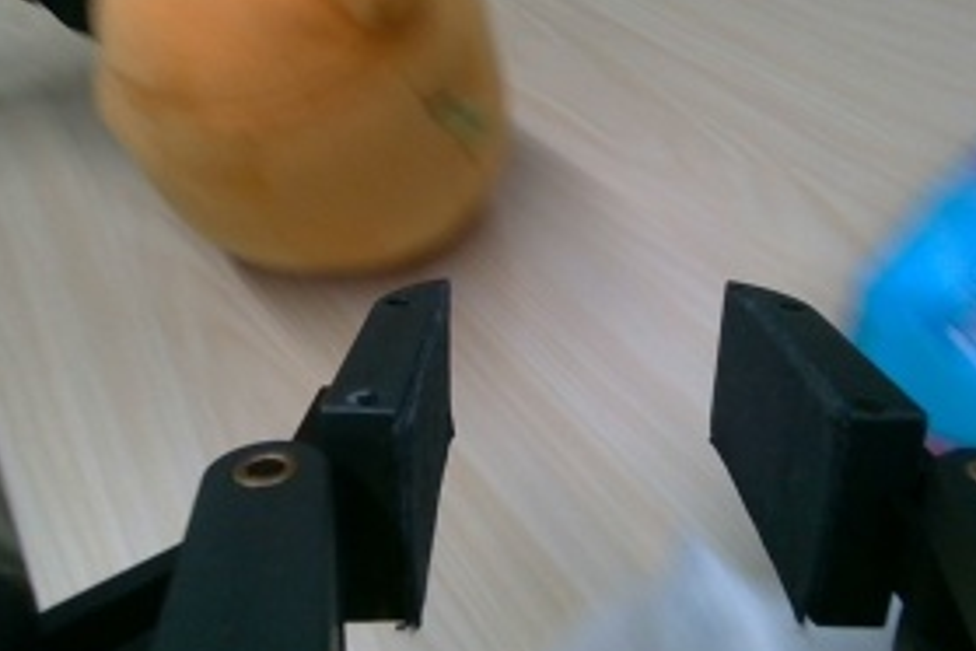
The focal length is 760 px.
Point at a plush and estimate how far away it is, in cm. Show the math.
Position in the image: (295, 75)
Edges: (96, 68), (494, 68)
Size in the image = 494 - 96 = 398 px
Real size: about 10.7 cm
Distance = focal length * real size / size in the image = 760 * 10.7 / 398 = 20.4 cm
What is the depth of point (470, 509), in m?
0.191
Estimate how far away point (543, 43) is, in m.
0.347
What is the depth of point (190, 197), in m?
0.213
